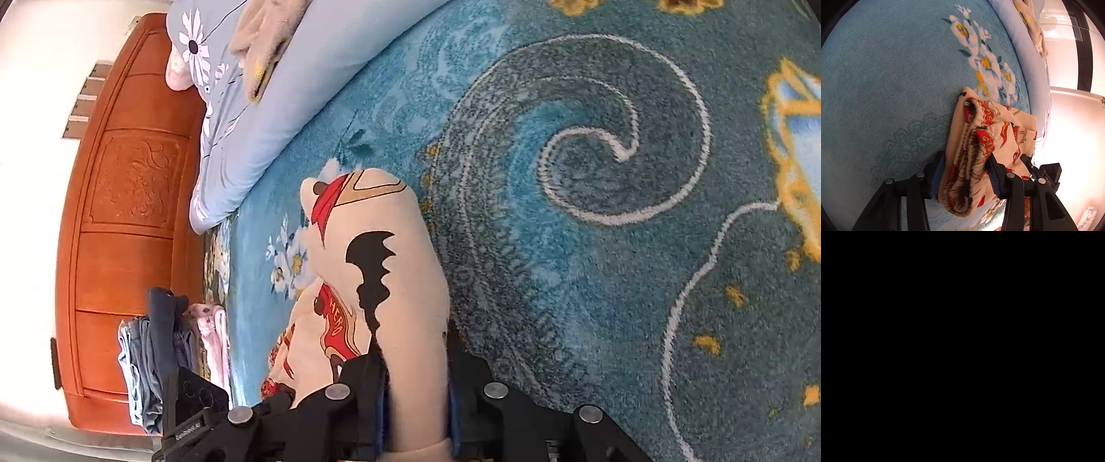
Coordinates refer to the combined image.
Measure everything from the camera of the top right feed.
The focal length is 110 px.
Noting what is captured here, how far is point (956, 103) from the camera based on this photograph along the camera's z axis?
0.12m

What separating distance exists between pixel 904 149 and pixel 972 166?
0.07 metres

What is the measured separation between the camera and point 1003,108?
154mm

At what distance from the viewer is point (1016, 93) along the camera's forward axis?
23.7 cm

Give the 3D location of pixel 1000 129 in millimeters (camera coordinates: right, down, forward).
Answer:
(46, 8, 135)

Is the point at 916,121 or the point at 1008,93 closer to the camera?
the point at 916,121

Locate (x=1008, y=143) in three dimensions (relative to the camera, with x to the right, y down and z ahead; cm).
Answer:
(6.9, 3.0, 15.9)

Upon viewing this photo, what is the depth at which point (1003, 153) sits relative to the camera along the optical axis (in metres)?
0.15

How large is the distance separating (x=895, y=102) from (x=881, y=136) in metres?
0.03

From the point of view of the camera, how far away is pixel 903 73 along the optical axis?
0.253 ft

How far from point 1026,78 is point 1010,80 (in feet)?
0.37

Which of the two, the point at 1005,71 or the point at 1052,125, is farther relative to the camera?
the point at 1052,125

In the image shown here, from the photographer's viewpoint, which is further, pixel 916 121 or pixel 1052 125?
pixel 1052 125

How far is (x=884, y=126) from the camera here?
0.241 feet

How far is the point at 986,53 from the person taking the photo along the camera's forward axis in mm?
148

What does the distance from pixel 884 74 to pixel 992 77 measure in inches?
6.00

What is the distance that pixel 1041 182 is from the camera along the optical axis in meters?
0.06
